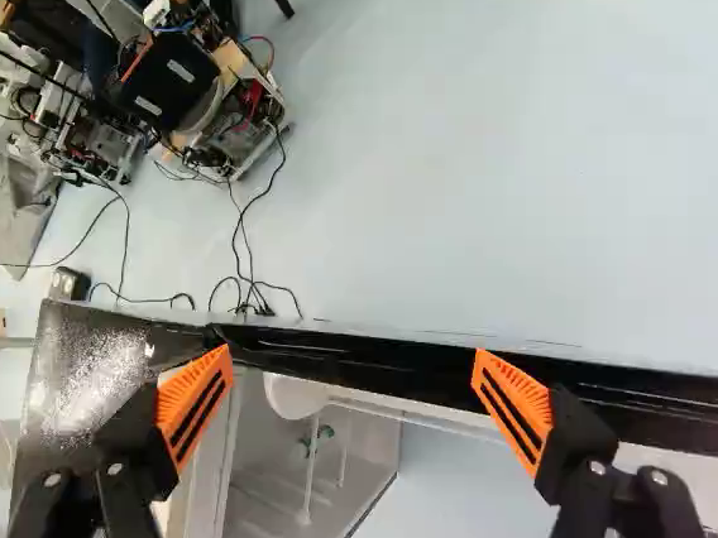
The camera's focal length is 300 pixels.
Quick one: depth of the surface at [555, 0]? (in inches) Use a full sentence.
The distance from the camera to the surface at [555, 0] is 40.6 inches.
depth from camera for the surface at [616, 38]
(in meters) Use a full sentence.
The surface at [616, 38] has a depth from the camera of 0.926 meters.
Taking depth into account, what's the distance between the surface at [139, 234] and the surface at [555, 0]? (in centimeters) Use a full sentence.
The estimated distance from the surface at [555, 0] to the surface at [139, 234] is 224.7 centimeters.
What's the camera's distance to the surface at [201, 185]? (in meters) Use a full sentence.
Along the camera's viewing axis, the surface at [201, 185] is 1.656 meters out.
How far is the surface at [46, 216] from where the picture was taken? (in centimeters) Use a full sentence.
The depth of the surface at [46, 216] is 240.4 centimeters.
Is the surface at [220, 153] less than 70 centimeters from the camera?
No.
